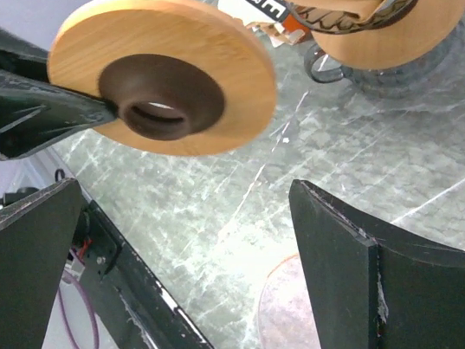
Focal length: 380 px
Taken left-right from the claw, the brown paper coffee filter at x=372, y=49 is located 5.6 inches right.
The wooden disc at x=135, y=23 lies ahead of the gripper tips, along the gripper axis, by 2.4 inches.
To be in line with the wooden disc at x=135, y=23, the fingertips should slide 0.9 inches left.
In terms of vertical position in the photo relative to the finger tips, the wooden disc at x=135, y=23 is further up.
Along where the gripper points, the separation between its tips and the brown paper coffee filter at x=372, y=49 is 6.4 inches.
